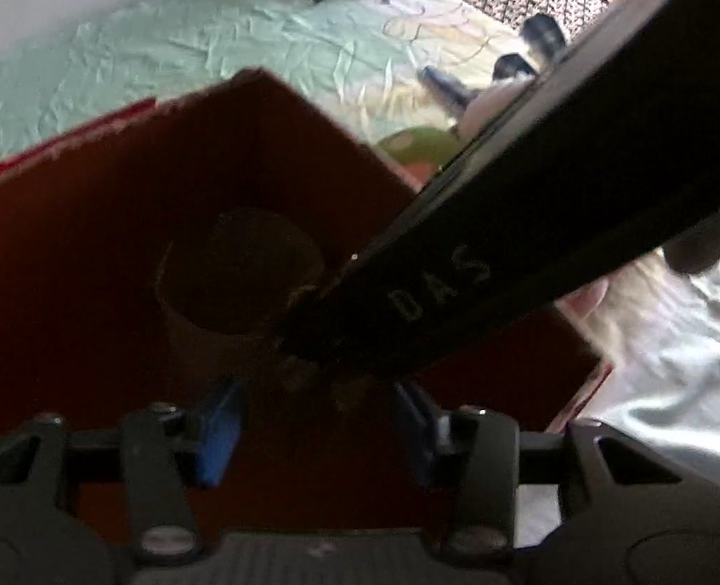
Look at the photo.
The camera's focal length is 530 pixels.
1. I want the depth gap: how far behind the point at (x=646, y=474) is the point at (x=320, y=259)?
The point at (x=320, y=259) is farther by 17.0 cm.
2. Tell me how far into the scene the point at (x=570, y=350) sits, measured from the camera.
That's 15.8 cm.
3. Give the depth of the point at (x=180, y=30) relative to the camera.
Around 47.1 cm.
